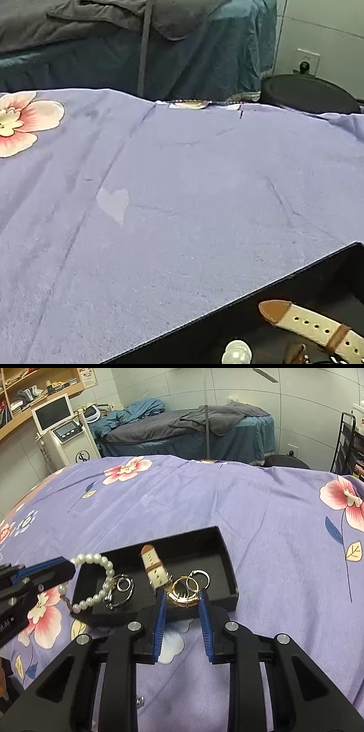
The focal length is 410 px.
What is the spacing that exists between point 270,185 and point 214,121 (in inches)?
5.18

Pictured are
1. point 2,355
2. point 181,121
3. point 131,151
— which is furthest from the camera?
point 181,121

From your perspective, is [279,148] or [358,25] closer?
[279,148]

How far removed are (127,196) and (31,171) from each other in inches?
4.32

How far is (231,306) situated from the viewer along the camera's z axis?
0.21 meters

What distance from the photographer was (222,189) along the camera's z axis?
359mm

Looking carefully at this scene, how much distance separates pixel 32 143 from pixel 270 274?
0.957 ft

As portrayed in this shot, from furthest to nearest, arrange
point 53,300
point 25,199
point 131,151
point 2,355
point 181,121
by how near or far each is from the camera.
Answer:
point 181,121 > point 131,151 > point 25,199 > point 53,300 > point 2,355

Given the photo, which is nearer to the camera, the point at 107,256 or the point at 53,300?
the point at 53,300

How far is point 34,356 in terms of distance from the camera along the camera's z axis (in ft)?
0.73

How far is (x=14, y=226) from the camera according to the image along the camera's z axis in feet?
1.04

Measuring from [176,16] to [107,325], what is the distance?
73.7 cm

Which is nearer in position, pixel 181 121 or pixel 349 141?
pixel 349 141

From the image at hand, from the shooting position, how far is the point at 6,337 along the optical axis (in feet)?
0.76

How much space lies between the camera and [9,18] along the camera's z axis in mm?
952

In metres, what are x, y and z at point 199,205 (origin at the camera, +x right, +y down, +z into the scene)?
(0.015, 0.019, 0.342)

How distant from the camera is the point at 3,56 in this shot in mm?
991

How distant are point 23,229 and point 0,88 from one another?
854 millimetres

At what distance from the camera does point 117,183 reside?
364mm

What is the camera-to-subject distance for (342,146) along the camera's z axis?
0.42m

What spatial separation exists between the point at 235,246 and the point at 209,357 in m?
0.10

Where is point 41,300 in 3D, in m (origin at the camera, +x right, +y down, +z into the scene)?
(-0.098, 0.076, 0.259)

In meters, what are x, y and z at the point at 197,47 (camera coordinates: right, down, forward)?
(0.028, -0.313, 0.904)
